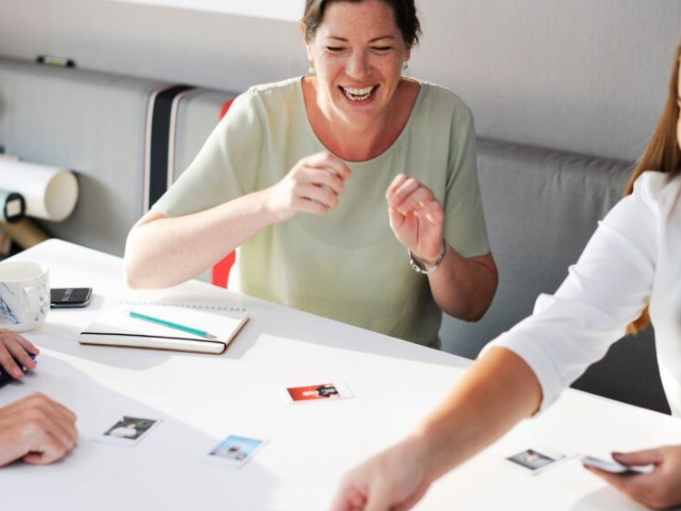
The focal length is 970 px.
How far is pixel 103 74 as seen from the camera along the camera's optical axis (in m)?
2.88

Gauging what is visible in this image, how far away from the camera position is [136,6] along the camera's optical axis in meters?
2.89

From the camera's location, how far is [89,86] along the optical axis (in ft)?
9.19

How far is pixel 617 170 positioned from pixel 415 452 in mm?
1236

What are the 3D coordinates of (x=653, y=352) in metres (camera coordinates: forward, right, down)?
(2.05, 0.66, 0.20)

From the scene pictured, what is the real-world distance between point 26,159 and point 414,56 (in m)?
1.27

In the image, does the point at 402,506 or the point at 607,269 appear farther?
the point at 607,269

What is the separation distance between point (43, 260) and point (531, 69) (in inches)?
47.7

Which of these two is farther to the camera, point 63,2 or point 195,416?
point 63,2

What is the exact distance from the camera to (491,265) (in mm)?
1800

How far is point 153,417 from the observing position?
1247mm

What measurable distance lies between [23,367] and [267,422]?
37 centimetres

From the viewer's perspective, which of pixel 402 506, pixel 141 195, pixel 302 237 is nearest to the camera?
pixel 402 506

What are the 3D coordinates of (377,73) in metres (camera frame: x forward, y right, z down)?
(1.72, 0.07, -0.32)

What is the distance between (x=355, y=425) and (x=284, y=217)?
17.8 inches

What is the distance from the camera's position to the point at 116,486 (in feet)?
3.60

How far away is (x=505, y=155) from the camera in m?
2.21

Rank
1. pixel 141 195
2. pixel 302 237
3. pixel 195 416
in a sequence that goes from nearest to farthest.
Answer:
pixel 195 416
pixel 302 237
pixel 141 195

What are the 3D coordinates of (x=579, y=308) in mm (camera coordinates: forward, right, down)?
(1261, 308, 68)

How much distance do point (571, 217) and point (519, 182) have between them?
0.14 m

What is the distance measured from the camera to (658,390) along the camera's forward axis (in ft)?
6.82

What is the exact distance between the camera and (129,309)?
1.56 metres
